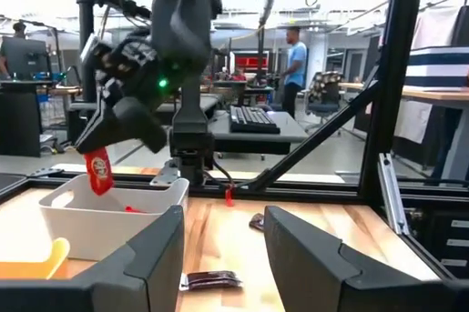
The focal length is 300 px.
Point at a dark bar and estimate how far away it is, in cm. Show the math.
Position in the image: (371, 183)
Opposite edges: (375, 99), (398, 103)
Apparent span = √((398 - 375)² + (103 - 99)²) = 23 px
Real span ≈ 3.9 cm
Distance from the camera = focal length · real span / apparent span = 300 · 3.9 / 23 = 50.9 cm
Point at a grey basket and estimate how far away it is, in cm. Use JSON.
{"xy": [91, 221], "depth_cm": 37.6}
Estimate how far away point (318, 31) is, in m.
3.735
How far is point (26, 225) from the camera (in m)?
0.497
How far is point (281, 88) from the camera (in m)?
3.727
